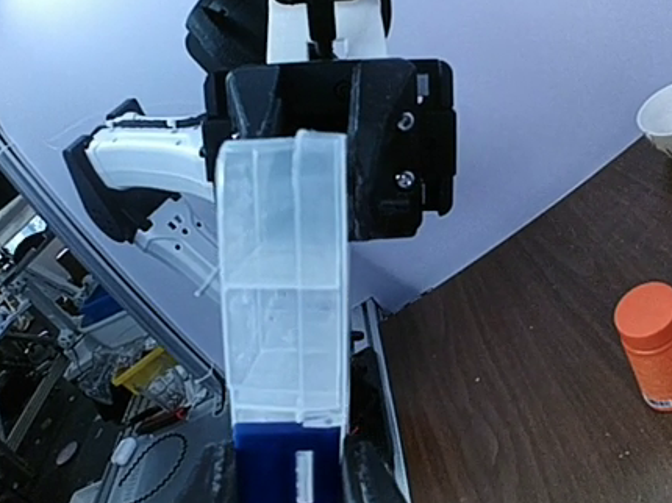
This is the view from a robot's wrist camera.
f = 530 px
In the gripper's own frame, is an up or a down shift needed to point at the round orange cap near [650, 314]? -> down
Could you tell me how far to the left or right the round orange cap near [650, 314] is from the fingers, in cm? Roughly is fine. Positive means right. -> 26
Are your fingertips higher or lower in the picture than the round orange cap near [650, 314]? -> lower
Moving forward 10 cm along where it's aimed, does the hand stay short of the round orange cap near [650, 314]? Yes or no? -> yes
